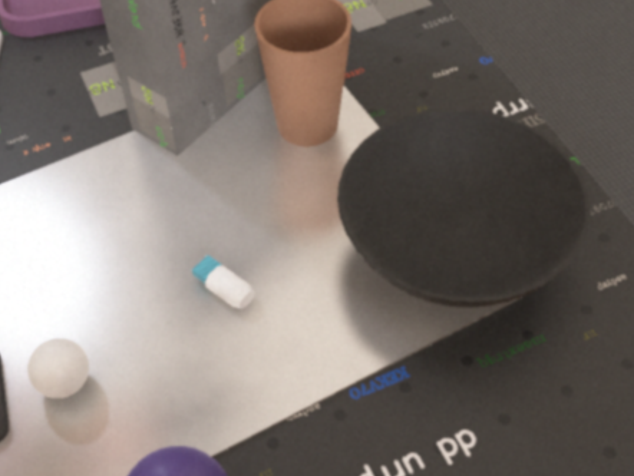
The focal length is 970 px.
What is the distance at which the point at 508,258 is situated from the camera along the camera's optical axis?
2.304ft

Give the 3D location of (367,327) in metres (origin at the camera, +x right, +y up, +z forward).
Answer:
(0.035, -0.062, 0.676)

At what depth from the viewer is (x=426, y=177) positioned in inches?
29.12

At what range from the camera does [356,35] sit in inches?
34.04

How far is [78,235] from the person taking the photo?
2.398 ft

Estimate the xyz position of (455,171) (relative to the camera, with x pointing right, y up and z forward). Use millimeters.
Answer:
(106, 51, 741)

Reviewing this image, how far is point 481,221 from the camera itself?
724mm

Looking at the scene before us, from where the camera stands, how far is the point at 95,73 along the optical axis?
2.766 feet

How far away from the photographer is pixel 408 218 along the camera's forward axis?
2.385ft

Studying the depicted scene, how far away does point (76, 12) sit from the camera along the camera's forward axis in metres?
0.866

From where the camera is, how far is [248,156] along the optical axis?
77.5cm
